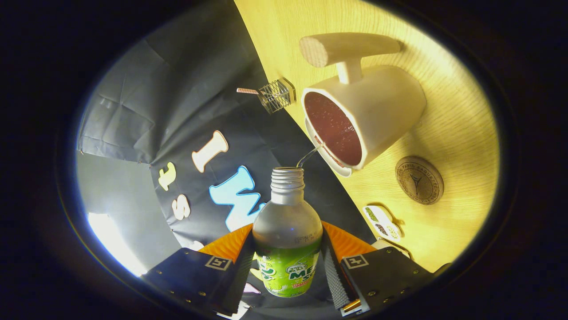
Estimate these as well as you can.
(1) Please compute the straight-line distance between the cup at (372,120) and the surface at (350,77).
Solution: About 3.3 cm, straight-line.
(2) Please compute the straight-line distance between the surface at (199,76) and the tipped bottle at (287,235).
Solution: About 107.2 cm, straight-line.
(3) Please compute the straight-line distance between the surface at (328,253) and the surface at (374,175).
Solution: About 23.9 cm, straight-line.
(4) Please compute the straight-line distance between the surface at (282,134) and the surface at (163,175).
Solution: About 106.5 cm, straight-line.
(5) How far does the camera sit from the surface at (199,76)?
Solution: Roughly 63.4 cm.
